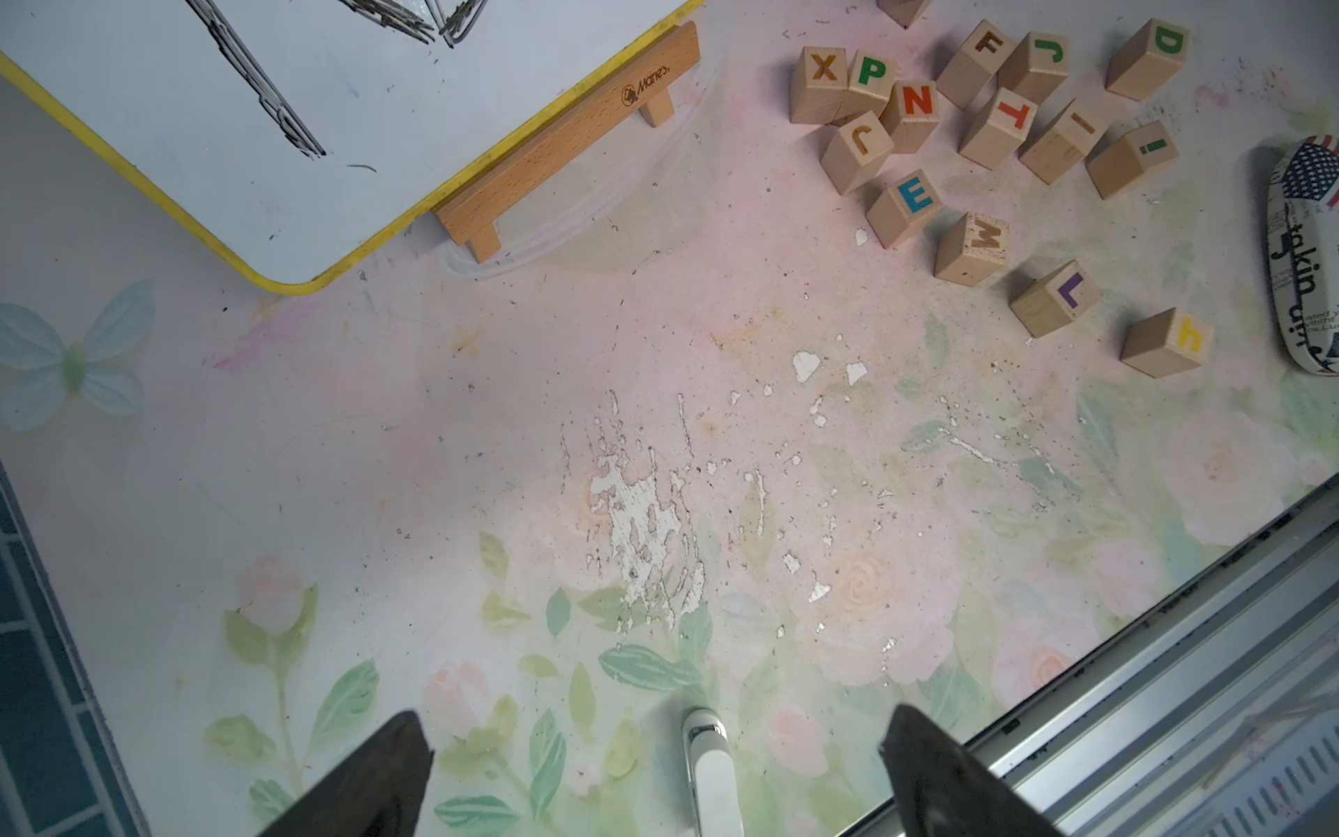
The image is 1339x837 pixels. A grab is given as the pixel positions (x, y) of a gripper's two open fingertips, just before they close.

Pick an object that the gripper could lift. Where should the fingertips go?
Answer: [[944, 208], [982, 306]]

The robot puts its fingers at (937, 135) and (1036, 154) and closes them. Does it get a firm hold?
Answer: No

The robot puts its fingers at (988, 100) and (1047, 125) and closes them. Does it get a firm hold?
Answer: No

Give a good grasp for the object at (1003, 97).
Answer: [[954, 134], [1013, 162]]

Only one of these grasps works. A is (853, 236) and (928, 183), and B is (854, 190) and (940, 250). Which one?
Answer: A

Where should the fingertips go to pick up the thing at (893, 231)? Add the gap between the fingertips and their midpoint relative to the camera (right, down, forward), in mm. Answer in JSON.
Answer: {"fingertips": [[902, 271], [904, 165]], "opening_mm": 75, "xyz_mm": [176, -152, 331]}

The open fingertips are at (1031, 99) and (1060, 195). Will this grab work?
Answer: No

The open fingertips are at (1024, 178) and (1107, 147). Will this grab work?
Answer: No

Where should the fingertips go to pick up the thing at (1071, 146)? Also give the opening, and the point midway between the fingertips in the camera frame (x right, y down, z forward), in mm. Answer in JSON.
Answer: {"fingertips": [[1023, 126], [1080, 176]], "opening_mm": 52, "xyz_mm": [289, -203, 342]}

